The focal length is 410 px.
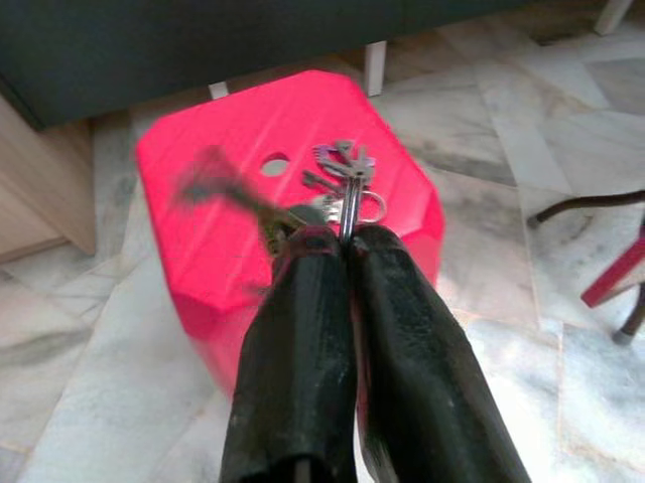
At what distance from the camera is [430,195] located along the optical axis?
382mm

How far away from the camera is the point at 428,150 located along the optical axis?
1.003 meters

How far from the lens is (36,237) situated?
806 mm

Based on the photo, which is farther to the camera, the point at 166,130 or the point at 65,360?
the point at 65,360

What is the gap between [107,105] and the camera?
813mm

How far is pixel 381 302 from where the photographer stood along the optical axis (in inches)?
2.56

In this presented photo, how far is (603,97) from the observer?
107.1 centimetres

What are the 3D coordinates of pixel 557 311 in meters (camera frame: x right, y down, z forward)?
(0.448, 0.140, 0.773)

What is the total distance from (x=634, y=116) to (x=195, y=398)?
121.4 cm

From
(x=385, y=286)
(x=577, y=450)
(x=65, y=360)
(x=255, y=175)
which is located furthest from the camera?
(x=65, y=360)

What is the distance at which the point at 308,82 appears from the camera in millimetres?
487

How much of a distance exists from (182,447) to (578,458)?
63.8 centimetres

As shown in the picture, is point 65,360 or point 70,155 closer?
point 65,360

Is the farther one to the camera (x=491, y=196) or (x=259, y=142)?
(x=491, y=196)

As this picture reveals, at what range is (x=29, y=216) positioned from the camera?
758mm

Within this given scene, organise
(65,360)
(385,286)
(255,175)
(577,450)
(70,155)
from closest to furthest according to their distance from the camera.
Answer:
1. (385,286)
2. (255,175)
3. (577,450)
4. (65,360)
5. (70,155)

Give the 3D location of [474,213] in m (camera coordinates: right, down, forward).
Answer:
(0.336, -0.053, 0.900)

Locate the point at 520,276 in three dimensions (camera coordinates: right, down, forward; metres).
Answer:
(0.398, 0.077, 0.817)

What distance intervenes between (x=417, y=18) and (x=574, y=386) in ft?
2.565

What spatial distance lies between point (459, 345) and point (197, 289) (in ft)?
1.016

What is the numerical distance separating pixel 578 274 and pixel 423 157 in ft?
1.374

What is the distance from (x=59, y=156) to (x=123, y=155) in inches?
7.69

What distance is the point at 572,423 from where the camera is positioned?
2.186 feet
